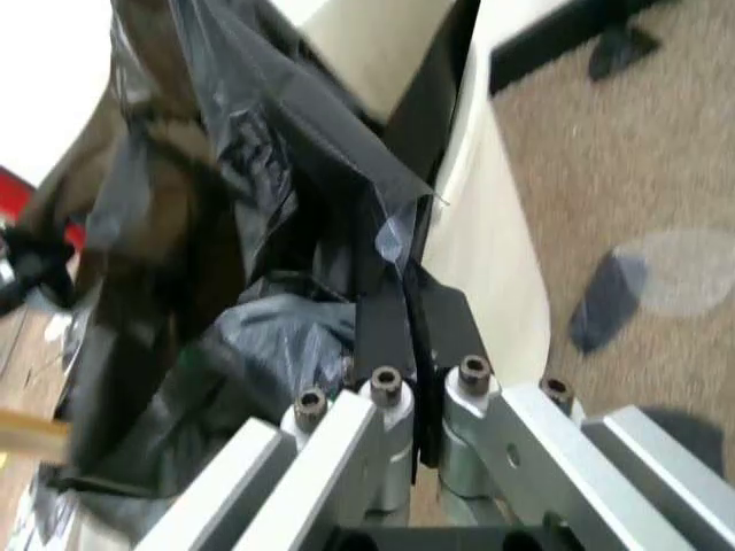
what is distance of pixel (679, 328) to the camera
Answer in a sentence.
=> That's 30.6 centimeters.
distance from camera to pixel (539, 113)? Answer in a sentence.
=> I'd estimate 46.6 centimeters.
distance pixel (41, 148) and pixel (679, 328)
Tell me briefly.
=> Best guess: 93.5 centimeters.
